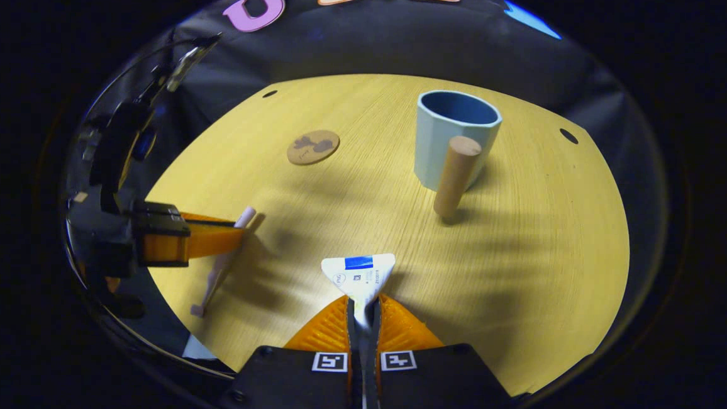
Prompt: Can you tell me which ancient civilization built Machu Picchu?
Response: Machu Picchu was built by the Inca civilization.

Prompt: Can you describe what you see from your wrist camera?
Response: I see a light wood-grained table through a wide-angle lens, with a pale blue cup, an upright brown cylinder and a flat round brown disc on it. My orange-padded gripper is at the bottom, by a white item with a blue mark, and another orange-padded gripper is on the left near a thin stick-like object. Some colorful shapes show against the dark background at the top.

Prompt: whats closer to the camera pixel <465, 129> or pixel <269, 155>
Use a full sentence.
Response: Checking pixel <465, 129> against pixel <269, 155>, the one with less depth is pixel <465, 129>.

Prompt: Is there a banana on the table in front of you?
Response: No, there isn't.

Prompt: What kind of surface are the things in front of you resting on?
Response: They are on a light, wood-grained tabletop.

